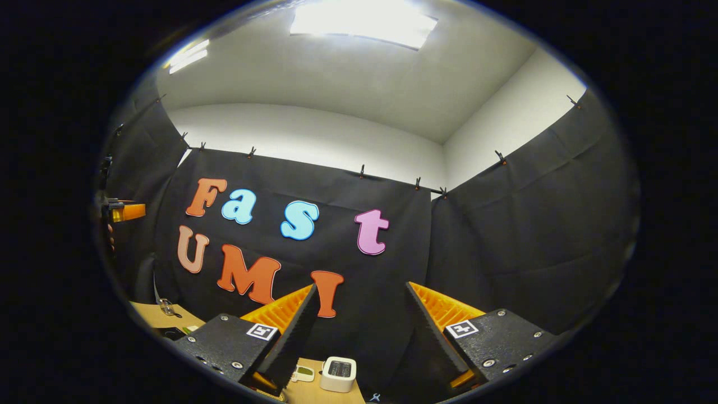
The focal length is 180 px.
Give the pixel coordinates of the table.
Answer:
(151, 315)

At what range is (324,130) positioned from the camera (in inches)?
67.07

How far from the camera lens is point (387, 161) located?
168.8 cm

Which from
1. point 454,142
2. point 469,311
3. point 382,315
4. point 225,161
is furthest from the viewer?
point 454,142

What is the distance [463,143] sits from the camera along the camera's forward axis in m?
1.351

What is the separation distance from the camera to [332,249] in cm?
74.9

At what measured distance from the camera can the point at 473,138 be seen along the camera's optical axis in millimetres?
1197

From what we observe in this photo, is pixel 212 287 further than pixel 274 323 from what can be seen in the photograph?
Yes

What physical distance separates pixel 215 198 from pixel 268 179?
37.3 cm

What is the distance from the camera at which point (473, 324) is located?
2.43 inches

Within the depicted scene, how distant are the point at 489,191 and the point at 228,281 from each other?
1223 millimetres

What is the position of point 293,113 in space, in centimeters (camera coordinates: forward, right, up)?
(167.1, -68.2, 135.3)

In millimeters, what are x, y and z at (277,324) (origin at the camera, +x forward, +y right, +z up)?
(81, -44, -67)

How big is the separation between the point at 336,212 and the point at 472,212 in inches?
22.78

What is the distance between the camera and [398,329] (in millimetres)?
624

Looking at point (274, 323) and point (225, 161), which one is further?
point (225, 161)

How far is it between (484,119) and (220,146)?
2.522 m

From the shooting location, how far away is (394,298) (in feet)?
2.229
